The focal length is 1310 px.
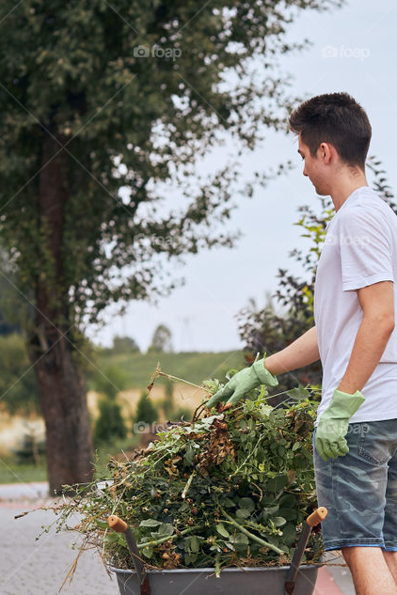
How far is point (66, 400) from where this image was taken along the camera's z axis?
808 inches

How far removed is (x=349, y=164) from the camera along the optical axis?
16.6 ft

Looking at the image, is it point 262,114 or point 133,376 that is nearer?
point 262,114

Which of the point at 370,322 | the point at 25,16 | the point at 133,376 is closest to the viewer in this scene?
the point at 370,322

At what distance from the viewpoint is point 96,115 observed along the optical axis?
18.4 metres

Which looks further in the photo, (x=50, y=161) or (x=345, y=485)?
(x=50, y=161)

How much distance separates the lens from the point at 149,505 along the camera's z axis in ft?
16.7

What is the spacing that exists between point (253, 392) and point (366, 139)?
115cm

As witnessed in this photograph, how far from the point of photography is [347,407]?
464 cm

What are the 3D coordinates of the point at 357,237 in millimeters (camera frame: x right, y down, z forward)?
(579, -220, 4768)

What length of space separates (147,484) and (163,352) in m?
21.7

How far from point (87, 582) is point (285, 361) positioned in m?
6.28

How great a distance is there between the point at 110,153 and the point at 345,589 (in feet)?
36.7

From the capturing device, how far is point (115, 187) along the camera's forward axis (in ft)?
66.6

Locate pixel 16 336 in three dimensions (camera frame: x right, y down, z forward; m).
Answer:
(-7.50, 1.65, 54.45)

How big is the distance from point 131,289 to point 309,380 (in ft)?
26.7

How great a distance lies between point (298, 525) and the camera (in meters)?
5.11

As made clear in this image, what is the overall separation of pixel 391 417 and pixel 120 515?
1149 millimetres

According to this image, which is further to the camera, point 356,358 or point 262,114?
point 262,114

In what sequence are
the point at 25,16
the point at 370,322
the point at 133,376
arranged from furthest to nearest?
the point at 133,376
the point at 25,16
the point at 370,322

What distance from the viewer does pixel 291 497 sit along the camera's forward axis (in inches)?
203

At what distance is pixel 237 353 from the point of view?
13.6 m

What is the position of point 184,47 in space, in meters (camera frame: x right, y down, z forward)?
(-0.18, -3.50, 18.59)
